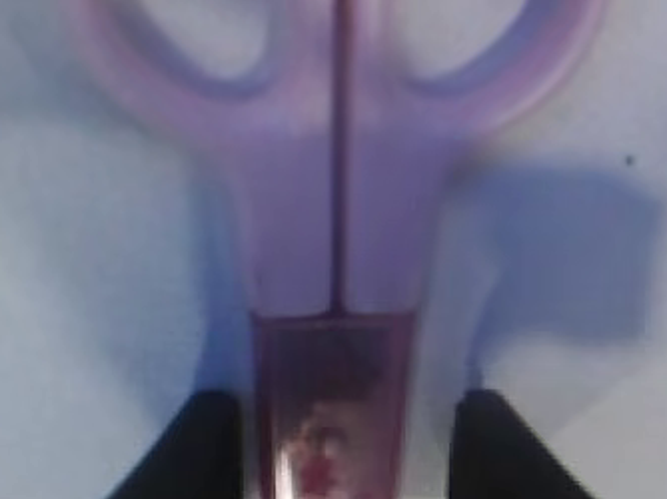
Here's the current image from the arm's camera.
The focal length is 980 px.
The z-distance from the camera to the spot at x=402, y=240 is 10.6 centimetres.
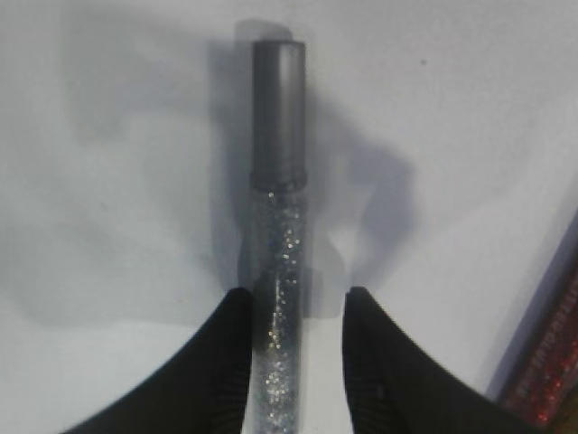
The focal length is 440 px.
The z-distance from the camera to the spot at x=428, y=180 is 11.8 centimetres.
